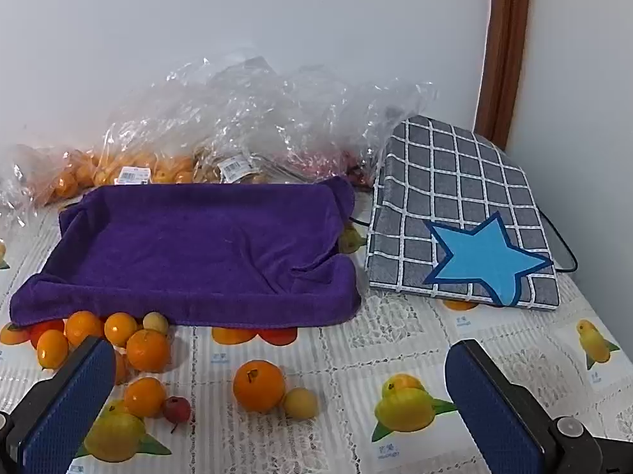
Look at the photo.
[request] Does the oval orange fruit seen at (259, 385) measure wider than 9 cm across? True or false?
[reply] false
[request] What distance separates the purple towel seen at (206, 256) from the camera in cm?
[reply] 45.7 cm
[request] How far into the scene is the oval orange fruit seen at (259, 385), counting from the camera in cm?
[reply] 28.9 cm
